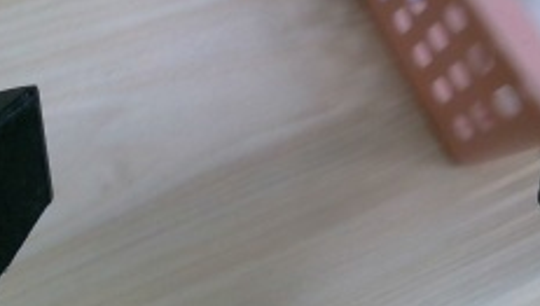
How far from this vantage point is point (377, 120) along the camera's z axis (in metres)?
0.205

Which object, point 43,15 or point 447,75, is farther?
point 43,15

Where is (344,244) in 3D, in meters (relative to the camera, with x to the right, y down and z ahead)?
(0.028, 0.033, 0.194)

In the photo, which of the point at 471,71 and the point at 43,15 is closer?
the point at 471,71

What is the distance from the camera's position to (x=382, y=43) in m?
0.212

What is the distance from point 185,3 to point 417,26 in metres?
0.094

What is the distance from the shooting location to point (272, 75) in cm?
20.4

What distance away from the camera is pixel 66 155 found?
19.0cm

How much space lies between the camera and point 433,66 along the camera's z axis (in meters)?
0.183

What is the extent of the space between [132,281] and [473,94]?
134mm

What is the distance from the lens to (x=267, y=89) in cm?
20.3

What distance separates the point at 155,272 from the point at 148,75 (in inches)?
2.95

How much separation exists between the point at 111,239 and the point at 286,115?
81 millimetres

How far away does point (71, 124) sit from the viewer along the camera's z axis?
19.2 centimetres

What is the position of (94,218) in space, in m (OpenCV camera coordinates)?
(-0.064, 0.024, 0.186)

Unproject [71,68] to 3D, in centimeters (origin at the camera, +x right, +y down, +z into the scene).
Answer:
(-7.9, -3.3, 19.6)

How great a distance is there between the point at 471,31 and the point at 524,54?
33 millimetres

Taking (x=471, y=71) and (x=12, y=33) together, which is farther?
(x=12, y=33)

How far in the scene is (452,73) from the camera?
0.568 ft

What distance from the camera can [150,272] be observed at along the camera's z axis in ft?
0.605

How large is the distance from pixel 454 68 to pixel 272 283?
0.099 m
